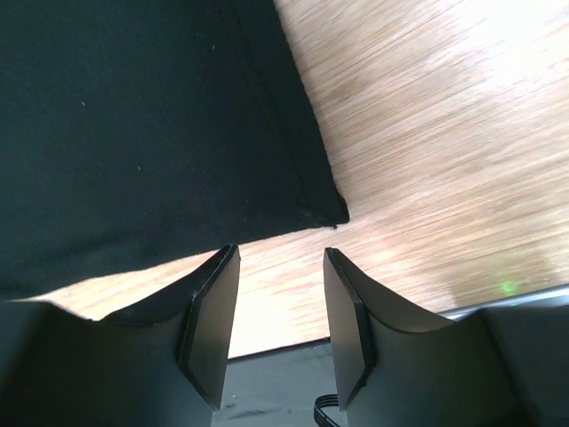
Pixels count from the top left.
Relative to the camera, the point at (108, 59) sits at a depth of 0.144 m.
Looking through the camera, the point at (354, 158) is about 0.147 m away.
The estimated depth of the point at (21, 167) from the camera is 0.186 m.
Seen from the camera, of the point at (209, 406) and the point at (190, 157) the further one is the point at (190, 157).
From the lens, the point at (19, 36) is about 0.145 m away.
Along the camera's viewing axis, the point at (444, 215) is 0.152 m out.
